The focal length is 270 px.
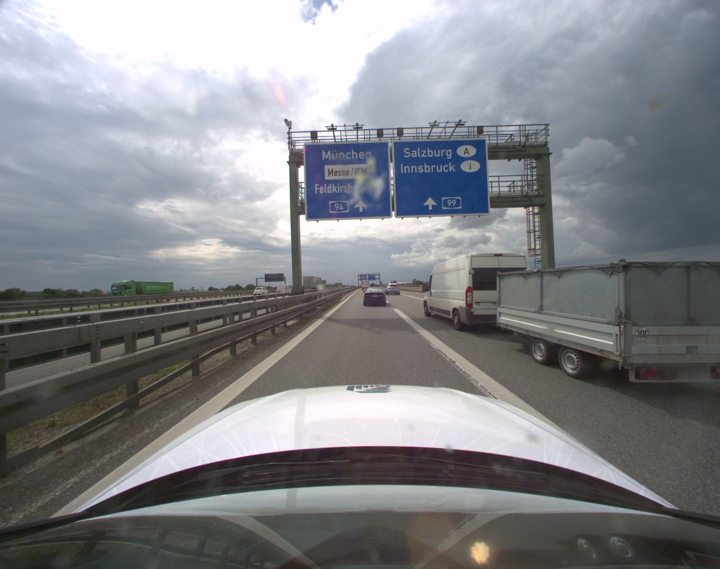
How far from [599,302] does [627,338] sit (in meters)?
0.59

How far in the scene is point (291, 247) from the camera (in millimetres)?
15126

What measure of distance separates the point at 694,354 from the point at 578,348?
4.26 ft

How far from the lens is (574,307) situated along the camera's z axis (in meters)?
4.16

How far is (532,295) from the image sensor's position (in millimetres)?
5183

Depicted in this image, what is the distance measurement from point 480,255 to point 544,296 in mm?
2817

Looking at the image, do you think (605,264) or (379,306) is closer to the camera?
(605,264)

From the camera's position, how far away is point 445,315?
999 cm

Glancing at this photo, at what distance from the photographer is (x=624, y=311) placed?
11.2ft

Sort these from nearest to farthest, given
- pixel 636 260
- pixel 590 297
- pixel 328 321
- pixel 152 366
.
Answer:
pixel 636 260, pixel 152 366, pixel 590 297, pixel 328 321

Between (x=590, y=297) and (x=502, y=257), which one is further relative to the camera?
(x=502, y=257)

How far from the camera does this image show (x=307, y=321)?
11527mm

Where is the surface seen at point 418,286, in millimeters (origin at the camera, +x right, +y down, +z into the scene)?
(9963, 574, 49923)

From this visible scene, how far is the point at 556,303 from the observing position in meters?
4.53

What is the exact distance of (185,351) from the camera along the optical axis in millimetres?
4177

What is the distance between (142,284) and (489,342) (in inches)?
2636

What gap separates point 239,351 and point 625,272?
733 cm

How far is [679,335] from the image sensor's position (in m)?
2.88

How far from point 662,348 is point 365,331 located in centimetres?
679

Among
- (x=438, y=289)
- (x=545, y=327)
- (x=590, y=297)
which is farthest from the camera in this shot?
(x=438, y=289)

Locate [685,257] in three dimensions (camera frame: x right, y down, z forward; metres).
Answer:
(3.42, -0.27, 2.88)

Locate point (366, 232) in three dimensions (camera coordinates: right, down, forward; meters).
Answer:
(0.10, -2.74, 14.91)

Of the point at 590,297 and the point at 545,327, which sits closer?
the point at 590,297
